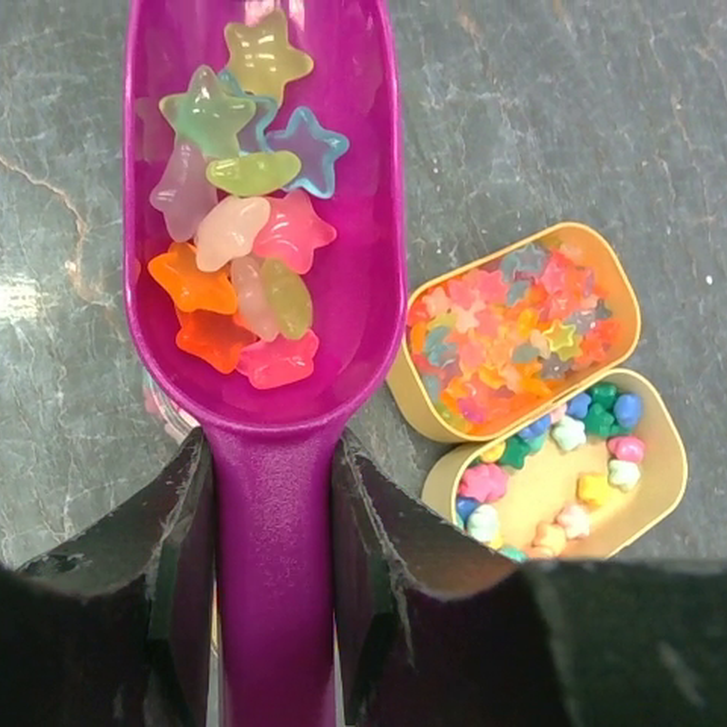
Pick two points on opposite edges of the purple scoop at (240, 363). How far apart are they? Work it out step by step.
Actual span ≈ 4.9 cm
Opposite edges: (144, 363), (390, 363)
Span in pixels = 390 - 144 = 246 px
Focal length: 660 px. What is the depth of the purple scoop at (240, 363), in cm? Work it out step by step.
Distance from the camera = focal length · actual span / span in pixels = 660 · 4.9 / 246 = 13.1 cm
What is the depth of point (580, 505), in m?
0.447
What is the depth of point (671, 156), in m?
0.553
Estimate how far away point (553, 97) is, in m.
0.518
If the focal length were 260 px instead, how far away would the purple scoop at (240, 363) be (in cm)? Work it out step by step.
Distance from the camera = focal length · actual span / span in pixels = 260 · 4.9 / 246 = 5.2 cm
